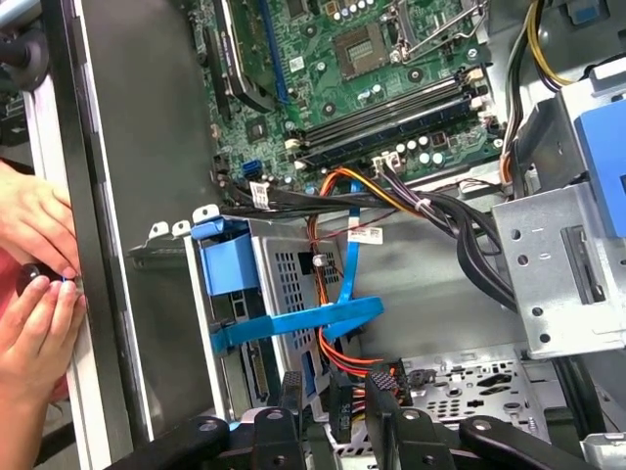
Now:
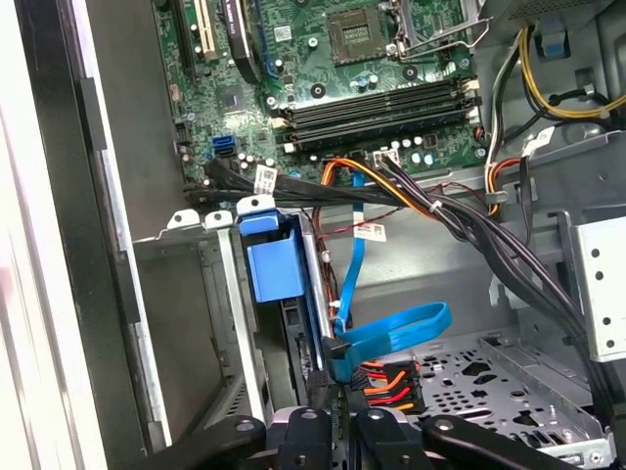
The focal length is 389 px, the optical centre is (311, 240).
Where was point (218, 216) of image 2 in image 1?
[181, 226]
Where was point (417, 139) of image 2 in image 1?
[422, 139]
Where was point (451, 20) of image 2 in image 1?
[454, 13]
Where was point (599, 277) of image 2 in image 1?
[522, 262]
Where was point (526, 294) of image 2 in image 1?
[489, 288]
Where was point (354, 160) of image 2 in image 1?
[349, 168]
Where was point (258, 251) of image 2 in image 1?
[209, 252]
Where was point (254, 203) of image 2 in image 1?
[205, 212]
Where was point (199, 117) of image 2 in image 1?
[233, 148]
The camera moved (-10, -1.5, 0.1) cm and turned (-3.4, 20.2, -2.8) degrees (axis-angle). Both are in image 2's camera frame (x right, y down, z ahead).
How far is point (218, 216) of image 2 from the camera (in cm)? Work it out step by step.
Same point in image 1: (181, 226)
Lens distortion: small
Corrected for the turn = (181, 226) rotated by (3.4, -20.2, 2.8) degrees = (0, 185)
Shift in x = 0 - 218 = -218 px
Pixels from centre = 0 - 311 = -311 px
Depth = (focal length · move right - pixels from centre · move ahead) / shift = (389 · (-10) - (-311) · 0.1) / (-218) = (-3890 - (-31.1)) / (-218) = -3858.9 / (-218) = 17.7 cm
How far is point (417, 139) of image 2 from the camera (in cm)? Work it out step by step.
Same point in image 1: (422, 139)
Lens distortion: small
Corrected for the turn = (422, 139) rotated by (3.4, -20.2, 2.8) degrees = (288, 120)
Shift in x = 288 - 417 = -129 px
Pixels from centre = 288 - 311 = -23 px
Depth = (focal length · move right - pixels from centre · move ahead) / shift = (389 · (-10) - (-23) · 0.1) / (-129) = (-3890 - (-2.3)) / (-129) = -3887.7 / (-129) = 30.1 cm
